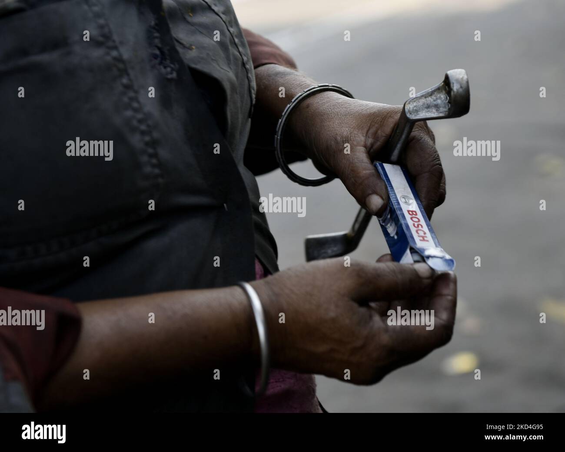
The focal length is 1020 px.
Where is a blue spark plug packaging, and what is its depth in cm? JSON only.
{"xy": [410, 223], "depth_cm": 66.9}
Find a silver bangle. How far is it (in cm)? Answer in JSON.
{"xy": [261, 338], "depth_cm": 60.4}
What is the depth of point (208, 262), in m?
0.657
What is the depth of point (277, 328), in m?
0.619
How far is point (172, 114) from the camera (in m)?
0.641
